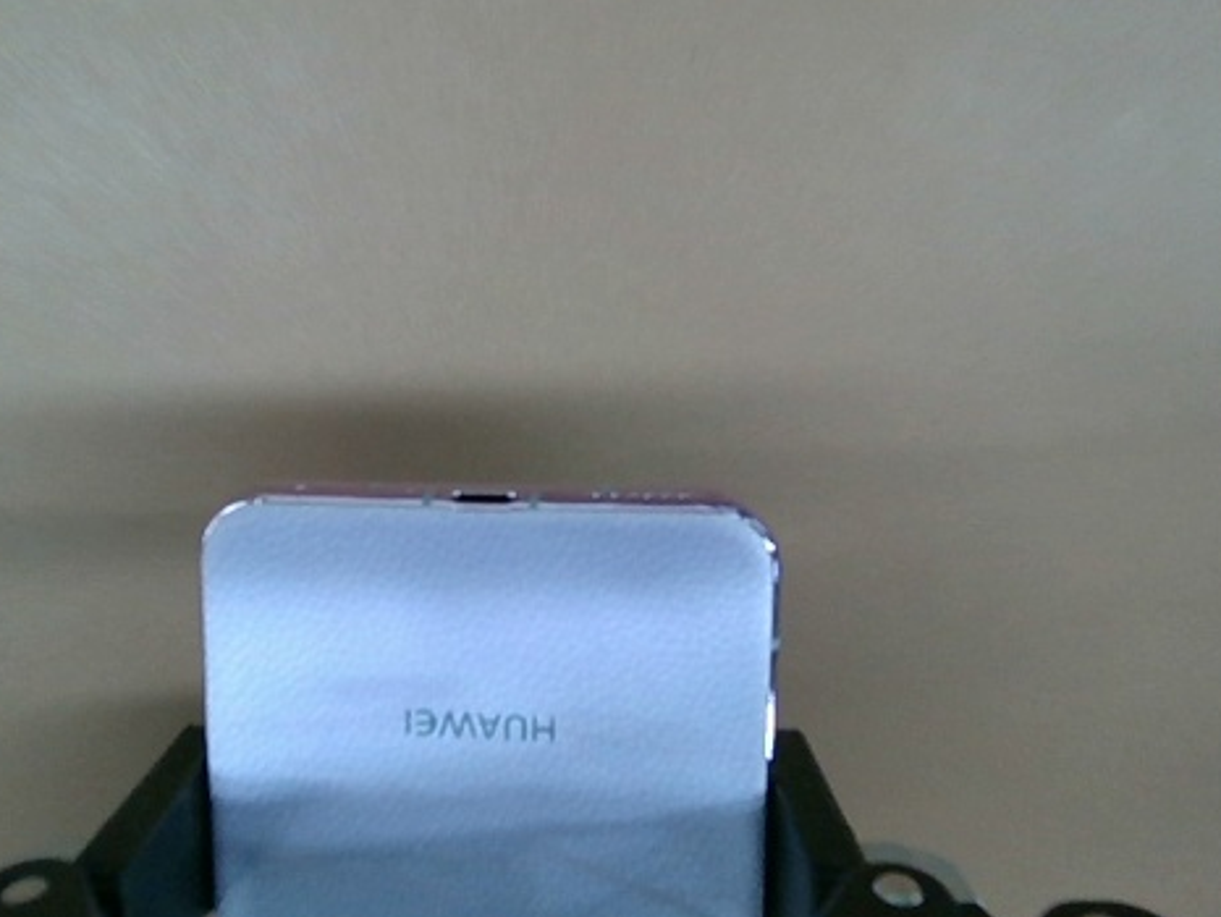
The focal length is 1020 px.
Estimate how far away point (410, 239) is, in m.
0.204
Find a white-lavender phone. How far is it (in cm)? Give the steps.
Position in the image: (491, 703)
Edge pixels: (208, 741), (771, 741)
Size in the image = 771 − 208 = 563 px
True size ≈ 7.3 cm
Depth = focal length × true size / size in the image = 1020 × 7.3 / 563 = 13.2 cm
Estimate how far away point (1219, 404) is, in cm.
26.3
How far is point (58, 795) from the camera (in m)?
0.195
